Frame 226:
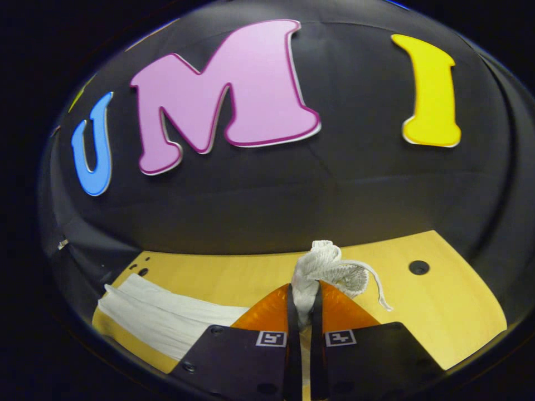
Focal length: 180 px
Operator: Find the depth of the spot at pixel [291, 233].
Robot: 41.4 centimeters
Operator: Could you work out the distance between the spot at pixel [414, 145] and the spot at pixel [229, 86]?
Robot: 36.3 centimeters
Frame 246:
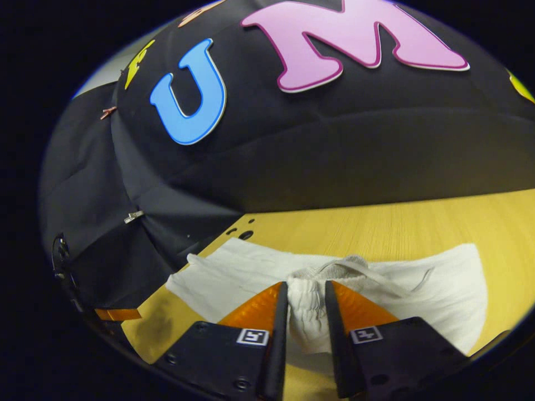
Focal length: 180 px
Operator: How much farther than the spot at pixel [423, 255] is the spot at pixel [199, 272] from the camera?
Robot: 24.7 centimeters
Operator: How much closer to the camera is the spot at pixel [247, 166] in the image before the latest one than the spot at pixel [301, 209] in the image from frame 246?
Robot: 22.6 centimeters
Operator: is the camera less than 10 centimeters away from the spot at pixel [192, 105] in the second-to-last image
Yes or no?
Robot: no
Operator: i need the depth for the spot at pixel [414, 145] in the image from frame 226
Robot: 24.2 centimeters
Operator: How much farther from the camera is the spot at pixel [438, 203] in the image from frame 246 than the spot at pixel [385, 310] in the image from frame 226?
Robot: 5.4 centimeters
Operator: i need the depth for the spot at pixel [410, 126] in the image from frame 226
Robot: 22.3 centimeters
